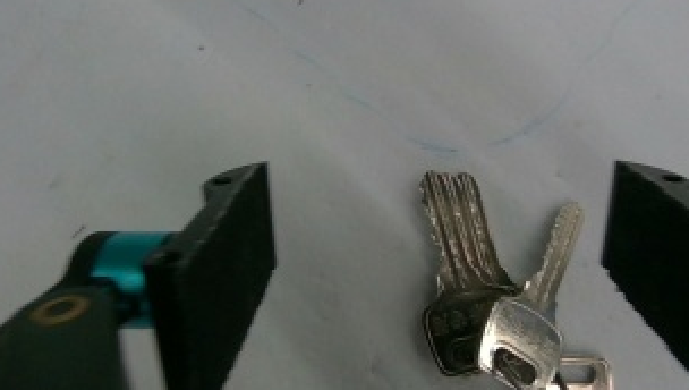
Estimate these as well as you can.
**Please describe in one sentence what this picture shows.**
The picture shows a bunch of metal keys lying on a whitish surface marked with faint blue lines, with the dark jaws of a gripper on either side.

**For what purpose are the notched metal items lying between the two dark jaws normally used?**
They are normally used to open and close locks.

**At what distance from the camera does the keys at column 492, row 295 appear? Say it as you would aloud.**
Twelve centimetres

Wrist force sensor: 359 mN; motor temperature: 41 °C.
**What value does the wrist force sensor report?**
The wrist force sensor reports 359 mN.

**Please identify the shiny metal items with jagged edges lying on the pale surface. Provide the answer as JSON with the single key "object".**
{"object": "keys"}

